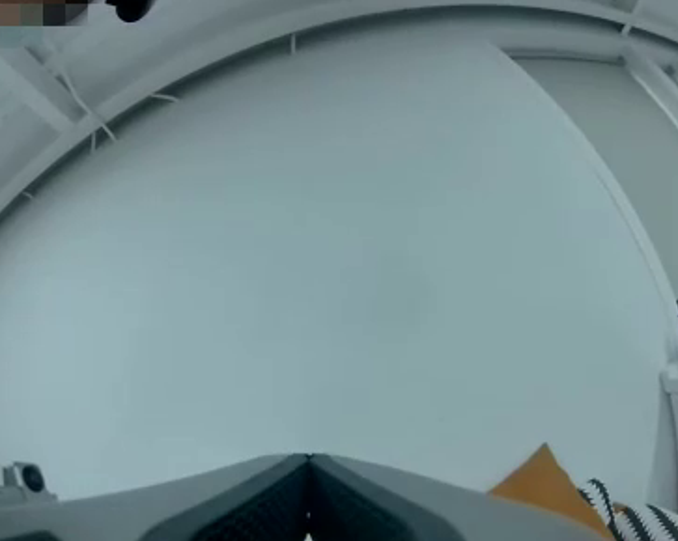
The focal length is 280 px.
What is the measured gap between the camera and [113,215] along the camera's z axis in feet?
3.363

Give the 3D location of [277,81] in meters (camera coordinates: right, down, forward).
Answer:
(-0.266, -0.889, 1.204)

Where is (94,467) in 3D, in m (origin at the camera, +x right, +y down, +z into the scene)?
(-0.871, 0.674, 0.635)

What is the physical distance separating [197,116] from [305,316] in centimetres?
110.2

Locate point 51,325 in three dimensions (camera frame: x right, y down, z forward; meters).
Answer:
(-1.254, 0.191, 0.866)

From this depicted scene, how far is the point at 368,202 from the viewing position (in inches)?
35.78

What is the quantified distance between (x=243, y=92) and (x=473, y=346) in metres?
1.398

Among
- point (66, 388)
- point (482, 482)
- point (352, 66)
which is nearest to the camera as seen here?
point (482, 482)

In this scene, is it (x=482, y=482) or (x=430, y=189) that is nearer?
(x=482, y=482)

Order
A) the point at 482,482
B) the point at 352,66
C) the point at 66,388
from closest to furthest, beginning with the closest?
1. the point at 482,482
2. the point at 66,388
3. the point at 352,66

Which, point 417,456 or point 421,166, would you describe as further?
point 421,166

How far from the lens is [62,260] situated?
3.226 ft

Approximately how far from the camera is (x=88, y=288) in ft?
2.968

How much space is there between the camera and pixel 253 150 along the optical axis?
41.20 inches

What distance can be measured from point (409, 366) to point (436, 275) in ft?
0.891

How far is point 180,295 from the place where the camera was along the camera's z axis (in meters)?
0.847

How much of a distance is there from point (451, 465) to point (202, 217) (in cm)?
110.6

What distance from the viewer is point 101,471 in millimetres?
629

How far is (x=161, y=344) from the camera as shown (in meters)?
0.790

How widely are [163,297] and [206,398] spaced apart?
381 millimetres

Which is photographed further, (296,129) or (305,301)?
(296,129)

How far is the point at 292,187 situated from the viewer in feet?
3.142

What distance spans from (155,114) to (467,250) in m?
1.585
